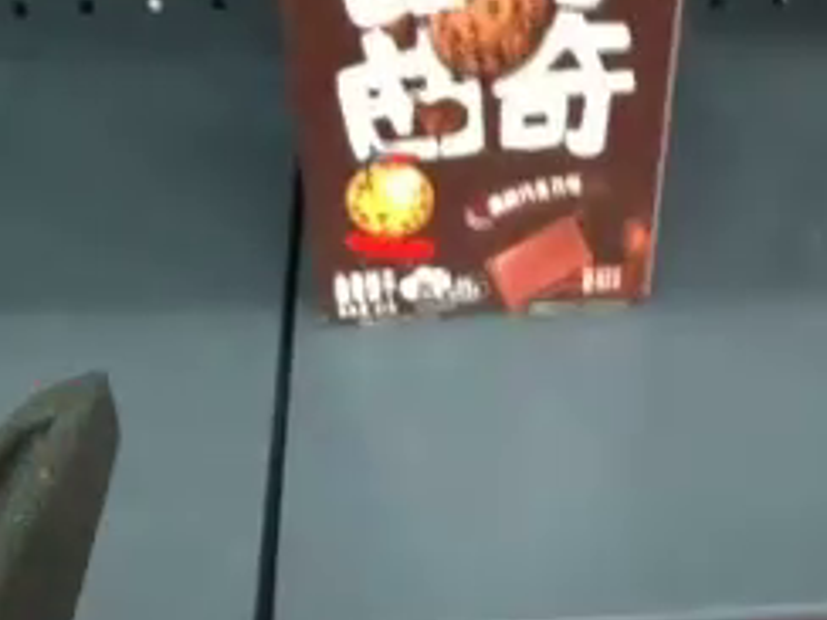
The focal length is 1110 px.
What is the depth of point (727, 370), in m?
0.287
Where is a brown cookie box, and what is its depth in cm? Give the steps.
Position in the image: (482, 59)
Endpoints: (289, 79), (669, 79)
Size in pixels = 669 - 289 = 380 px
Real size ≈ 8.9 cm
Distance = focal length × real size / size in pixels = 1110 × 8.9 / 380 = 26.0 cm
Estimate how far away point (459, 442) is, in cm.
26.7
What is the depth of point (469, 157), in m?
0.273
